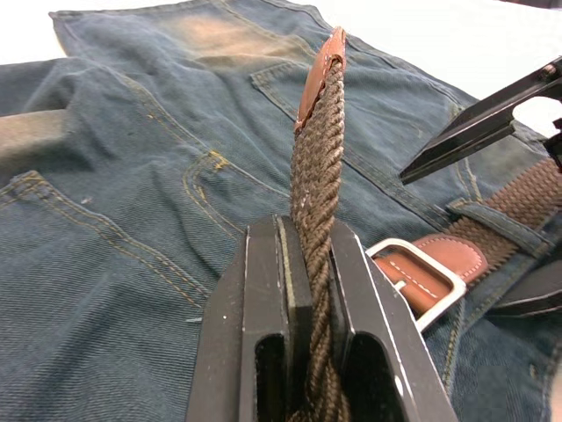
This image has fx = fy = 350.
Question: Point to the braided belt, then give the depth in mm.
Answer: x=315, y=184, 76 millimetres

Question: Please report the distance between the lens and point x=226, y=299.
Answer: From where the picture was taken, point x=226, y=299 is about 63 millimetres away.

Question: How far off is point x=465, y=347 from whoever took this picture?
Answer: The depth of point x=465, y=347 is 146 millimetres.

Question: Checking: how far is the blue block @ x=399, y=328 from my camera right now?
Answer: No blue block in view, so I can't say.

